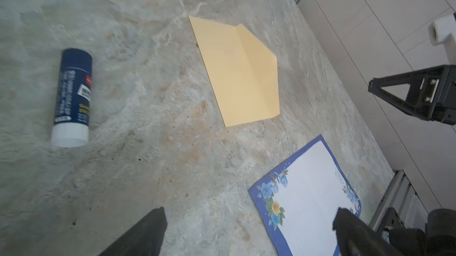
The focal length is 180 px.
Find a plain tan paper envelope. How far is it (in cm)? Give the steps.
Position in the image: (240, 61)
Opposite edges: (228, 24), (259, 120)
Size in the image = √((259 − 228)² + (120 − 24)²) = 101 px
Actual size ≈ 22.1 cm
Depth = focal length × actual size ÷ size in the image = 180 × 22.1 ÷ 101 = 39.4 cm
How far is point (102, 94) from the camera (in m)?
0.214
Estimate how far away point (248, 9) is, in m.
0.493
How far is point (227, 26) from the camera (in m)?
0.406
